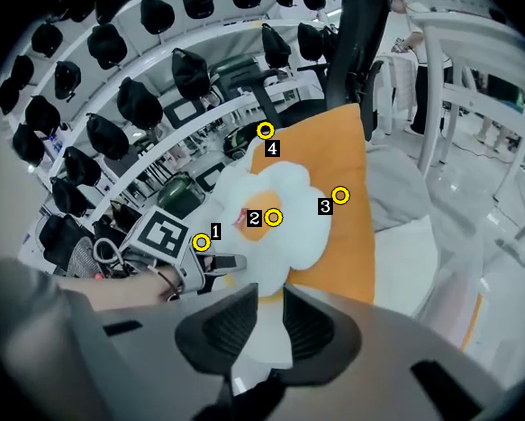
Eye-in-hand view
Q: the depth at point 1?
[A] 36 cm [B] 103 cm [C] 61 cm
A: [C]
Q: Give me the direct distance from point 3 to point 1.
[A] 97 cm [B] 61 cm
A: [B]
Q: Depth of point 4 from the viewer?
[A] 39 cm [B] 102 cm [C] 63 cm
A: [C]
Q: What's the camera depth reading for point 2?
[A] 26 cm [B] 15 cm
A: [A]
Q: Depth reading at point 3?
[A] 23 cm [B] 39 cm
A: [A]
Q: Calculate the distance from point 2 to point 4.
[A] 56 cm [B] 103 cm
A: [A]
